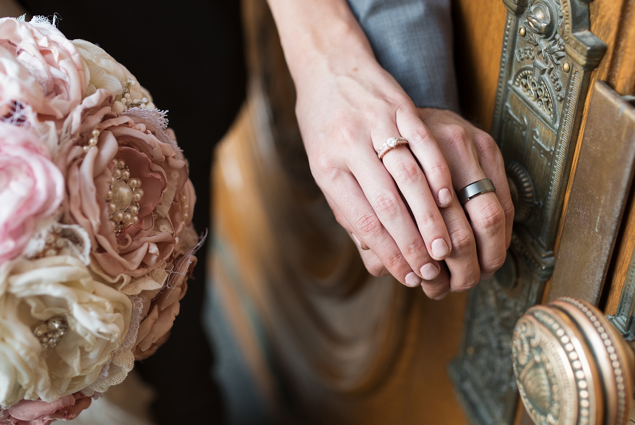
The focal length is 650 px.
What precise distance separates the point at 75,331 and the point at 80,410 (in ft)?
0.33

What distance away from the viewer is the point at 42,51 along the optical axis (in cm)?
39

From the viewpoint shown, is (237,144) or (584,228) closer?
(584,228)

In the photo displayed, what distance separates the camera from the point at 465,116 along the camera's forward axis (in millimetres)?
544

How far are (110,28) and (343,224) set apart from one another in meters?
0.48

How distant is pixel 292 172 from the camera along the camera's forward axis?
100 cm

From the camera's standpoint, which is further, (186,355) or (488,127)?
(186,355)

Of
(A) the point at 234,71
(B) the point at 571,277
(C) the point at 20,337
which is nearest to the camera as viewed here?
(C) the point at 20,337

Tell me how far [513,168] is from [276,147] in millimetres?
649

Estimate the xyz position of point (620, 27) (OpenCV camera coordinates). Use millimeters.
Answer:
(163, -100, 340)

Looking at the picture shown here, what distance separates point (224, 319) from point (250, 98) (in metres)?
0.69

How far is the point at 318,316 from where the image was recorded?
1081mm

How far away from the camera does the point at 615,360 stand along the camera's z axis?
334mm

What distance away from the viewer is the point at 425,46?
50cm

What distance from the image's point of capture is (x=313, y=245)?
1.02 metres

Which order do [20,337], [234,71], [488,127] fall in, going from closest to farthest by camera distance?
[20,337], [488,127], [234,71]

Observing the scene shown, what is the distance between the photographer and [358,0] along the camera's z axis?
1.74ft

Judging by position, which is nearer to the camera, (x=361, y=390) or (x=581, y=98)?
(x=581, y=98)

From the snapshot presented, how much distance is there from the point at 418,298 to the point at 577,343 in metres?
0.36

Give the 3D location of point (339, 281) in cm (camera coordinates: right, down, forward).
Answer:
(3, 10, 93)

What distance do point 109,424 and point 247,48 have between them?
0.65 meters

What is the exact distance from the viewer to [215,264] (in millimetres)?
1646

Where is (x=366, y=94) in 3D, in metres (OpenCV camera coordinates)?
(0.03, -0.08, 0.46)
